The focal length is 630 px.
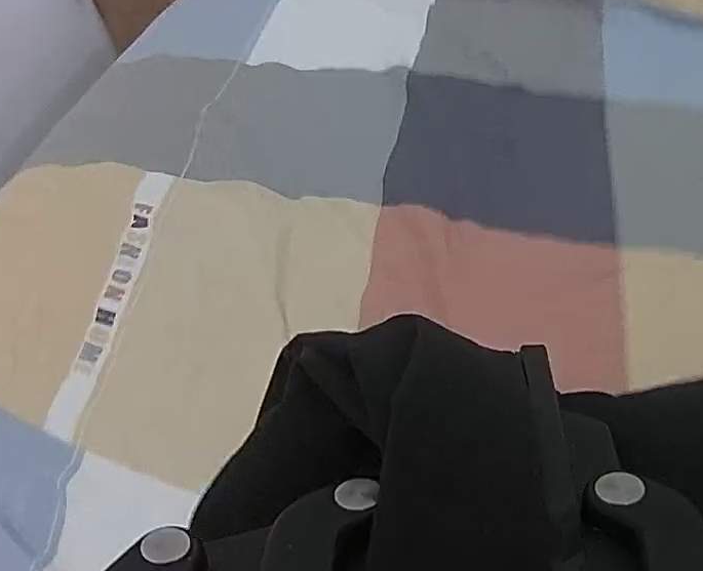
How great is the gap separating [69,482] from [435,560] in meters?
0.387

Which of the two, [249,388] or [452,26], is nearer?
[249,388]

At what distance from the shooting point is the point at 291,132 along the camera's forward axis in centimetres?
53.4

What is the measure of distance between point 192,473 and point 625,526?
34.3 cm

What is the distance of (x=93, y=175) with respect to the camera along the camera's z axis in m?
0.556

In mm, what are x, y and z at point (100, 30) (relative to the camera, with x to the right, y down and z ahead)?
(-529, -484, 1128)

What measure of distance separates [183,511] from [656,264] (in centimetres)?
35.0

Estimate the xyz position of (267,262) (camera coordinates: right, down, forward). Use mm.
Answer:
(-61, -15, 458)

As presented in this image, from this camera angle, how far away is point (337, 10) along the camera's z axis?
626 mm

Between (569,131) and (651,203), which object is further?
(569,131)

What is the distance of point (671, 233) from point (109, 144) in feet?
1.669

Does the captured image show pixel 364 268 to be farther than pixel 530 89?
No

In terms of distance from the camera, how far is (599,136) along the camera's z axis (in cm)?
47.1

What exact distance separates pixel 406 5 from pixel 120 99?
320 mm

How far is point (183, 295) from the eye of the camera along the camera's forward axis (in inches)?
17.98

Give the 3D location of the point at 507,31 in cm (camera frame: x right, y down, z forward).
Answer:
(14.5, -24.5, 56.0)

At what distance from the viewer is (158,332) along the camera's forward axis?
442mm

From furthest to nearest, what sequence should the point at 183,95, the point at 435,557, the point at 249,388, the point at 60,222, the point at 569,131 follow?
the point at 183,95 → the point at 60,222 → the point at 569,131 → the point at 249,388 → the point at 435,557

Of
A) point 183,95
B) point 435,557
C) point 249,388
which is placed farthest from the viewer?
point 183,95

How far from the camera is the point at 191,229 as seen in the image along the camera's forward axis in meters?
0.491

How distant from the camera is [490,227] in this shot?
442 millimetres

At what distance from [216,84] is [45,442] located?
0.371 m

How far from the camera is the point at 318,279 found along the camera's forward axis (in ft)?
1.447
